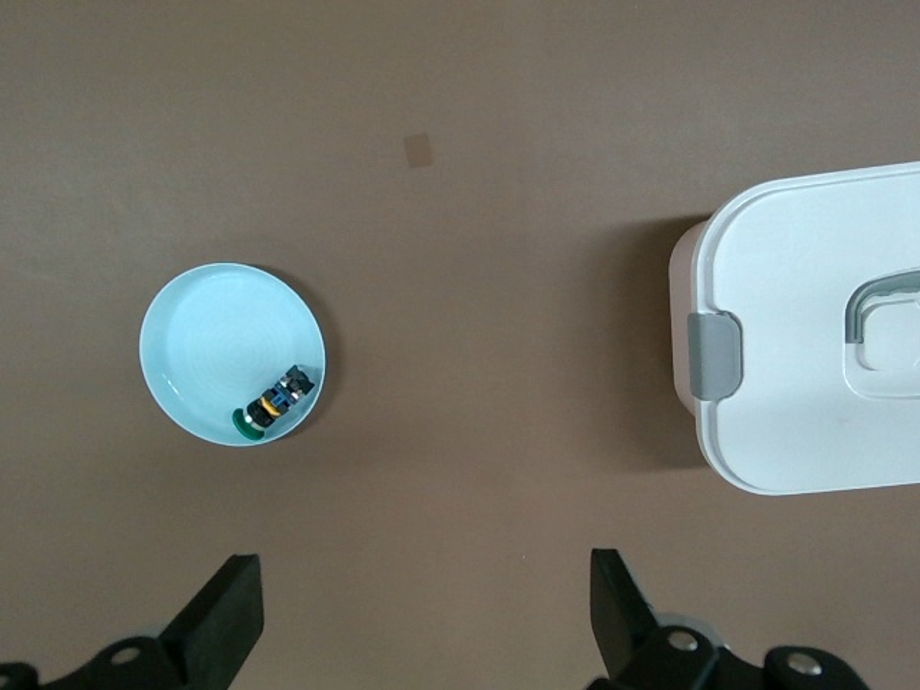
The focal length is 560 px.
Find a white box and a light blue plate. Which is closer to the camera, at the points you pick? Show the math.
White box: pixel (804, 347), depth ~ 40.6 cm
Light blue plate: pixel (201, 337), depth ~ 56.4 cm
Depths: 40.6 < 56.4
Closer: white box
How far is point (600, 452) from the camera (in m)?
0.582
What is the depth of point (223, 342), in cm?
56.5
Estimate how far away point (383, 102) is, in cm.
52.3
